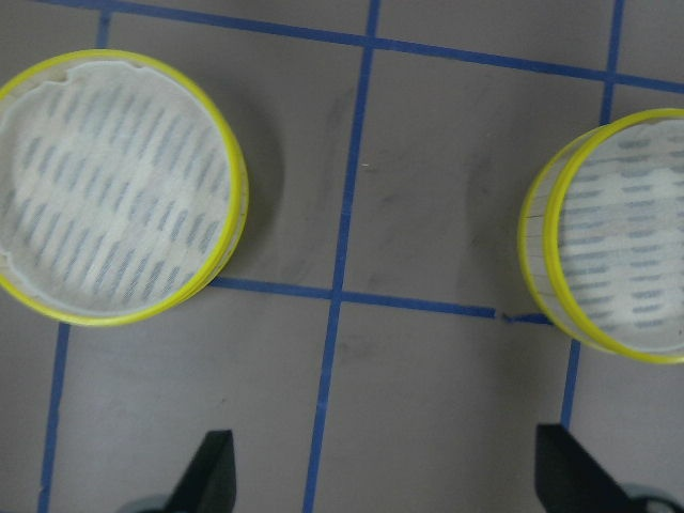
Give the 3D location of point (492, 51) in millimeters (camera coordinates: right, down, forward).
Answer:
(136, -190, 466)

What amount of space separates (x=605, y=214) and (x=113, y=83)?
1.471ft

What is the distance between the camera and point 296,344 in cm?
46.1

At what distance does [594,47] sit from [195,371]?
0.49 m

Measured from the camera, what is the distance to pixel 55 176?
0.41 metres

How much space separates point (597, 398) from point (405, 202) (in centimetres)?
26.8

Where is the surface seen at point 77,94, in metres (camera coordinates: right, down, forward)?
(-0.225, -0.132, 0.408)

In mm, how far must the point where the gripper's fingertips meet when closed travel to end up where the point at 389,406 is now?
320

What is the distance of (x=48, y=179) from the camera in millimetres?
413

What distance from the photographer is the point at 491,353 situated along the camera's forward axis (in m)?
0.47

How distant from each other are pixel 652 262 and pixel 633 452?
0.618 feet

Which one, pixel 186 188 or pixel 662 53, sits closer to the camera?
pixel 186 188

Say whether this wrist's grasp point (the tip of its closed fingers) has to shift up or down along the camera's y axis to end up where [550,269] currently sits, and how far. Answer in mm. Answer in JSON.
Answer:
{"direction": "up", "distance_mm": 46}

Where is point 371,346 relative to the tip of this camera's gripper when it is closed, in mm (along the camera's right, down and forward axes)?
(11, 28, 305)

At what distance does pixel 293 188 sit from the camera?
45.7 cm

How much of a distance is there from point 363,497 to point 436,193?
29.5cm

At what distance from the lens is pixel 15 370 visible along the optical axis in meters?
0.45

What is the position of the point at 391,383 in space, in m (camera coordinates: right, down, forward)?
(0.041, 0.123, 0.467)

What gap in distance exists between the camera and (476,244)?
47.0 centimetres

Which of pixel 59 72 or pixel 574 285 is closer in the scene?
pixel 59 72

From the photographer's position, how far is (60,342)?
447 mm

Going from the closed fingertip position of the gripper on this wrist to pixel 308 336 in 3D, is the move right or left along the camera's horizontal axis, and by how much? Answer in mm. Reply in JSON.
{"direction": "left", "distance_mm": 48}

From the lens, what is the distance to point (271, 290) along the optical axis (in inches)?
18.03

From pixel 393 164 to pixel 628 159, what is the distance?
21.9 centimetres
